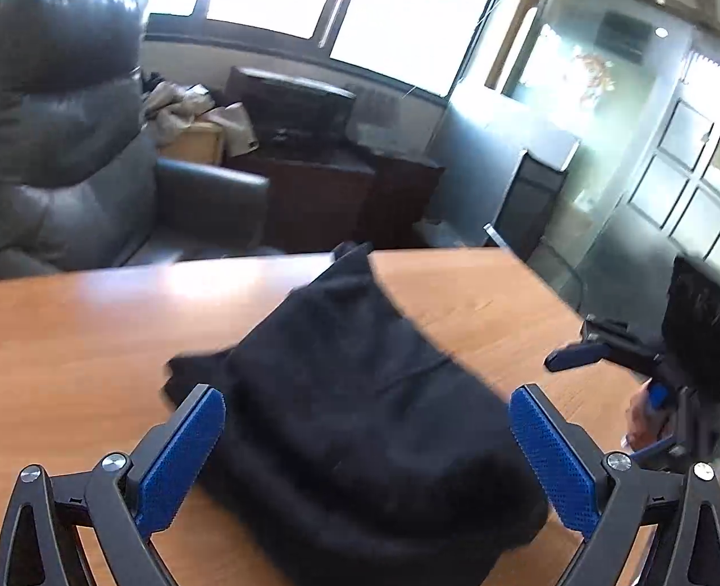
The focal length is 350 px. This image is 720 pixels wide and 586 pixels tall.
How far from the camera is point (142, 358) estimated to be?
323 mm

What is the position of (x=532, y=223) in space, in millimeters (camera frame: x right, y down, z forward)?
(931, -372, 1708)

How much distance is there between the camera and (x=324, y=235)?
1.75 meters

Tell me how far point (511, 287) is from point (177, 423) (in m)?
0.80

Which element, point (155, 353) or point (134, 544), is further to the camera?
point (155, 353)

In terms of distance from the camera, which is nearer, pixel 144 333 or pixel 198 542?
pixel 198 542

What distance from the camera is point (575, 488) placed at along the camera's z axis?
6.2 cm

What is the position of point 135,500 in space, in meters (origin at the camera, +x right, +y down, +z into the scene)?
(-0.051, 0.047, 0.057)

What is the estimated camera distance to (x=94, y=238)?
685mm

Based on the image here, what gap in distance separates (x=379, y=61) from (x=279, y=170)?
1.02 meters

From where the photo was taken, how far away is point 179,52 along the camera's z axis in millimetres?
1235

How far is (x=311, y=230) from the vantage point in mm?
1689

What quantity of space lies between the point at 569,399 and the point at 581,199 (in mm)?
1662

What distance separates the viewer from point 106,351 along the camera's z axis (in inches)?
12.09

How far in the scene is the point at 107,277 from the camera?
38.6 cm

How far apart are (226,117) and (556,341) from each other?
132.3cm

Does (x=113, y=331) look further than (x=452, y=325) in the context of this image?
No

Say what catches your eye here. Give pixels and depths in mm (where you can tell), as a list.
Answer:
- wooden table (71, 343): 291 mm
- black garment (361, 417)
- grey leather armchair (65, 139)
